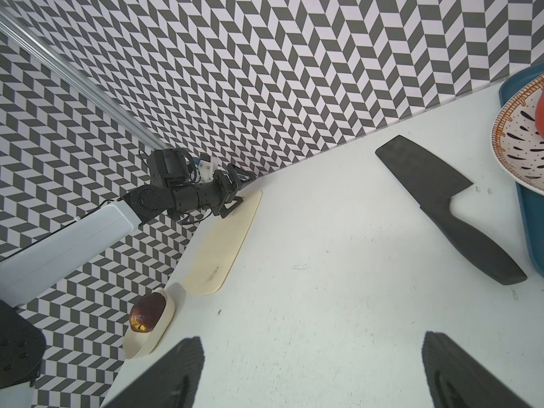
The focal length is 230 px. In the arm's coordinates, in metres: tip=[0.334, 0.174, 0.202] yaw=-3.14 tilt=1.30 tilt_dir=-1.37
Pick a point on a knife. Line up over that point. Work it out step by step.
Knife: pixel (444, 209)
Going straight down, the gripper lands at: (408, 397)
Error right in the picture ≈ 0.101 m
Error up in the picture ≈ 0.164 m
Picture right, in the arm's axes = (cos(yaw), sin(yaw)) = (cos(-3.14), sin(-3.14)) = (-1.000, -0.002)
Picture up, in the arm's axes = (-sin(yaw), cos(yaw)) = (0.002, -1.000)
Move = error right * picture right + error up * picture up = 0.101 * (-1.000, -0.002) + 0.164 * (0.002, -1.000) = (-0.101, -0.164) m
Target = tip + move = (0.334, 0.174) + (-0.101, -0.164) = (0.233, 0.010) m
Length of the move = sqrt((-0.101)^2 + (-0.164)^2) = 0.193 m
Already lined up (within 0.02 m)? 0.193 >= 0.02, so no
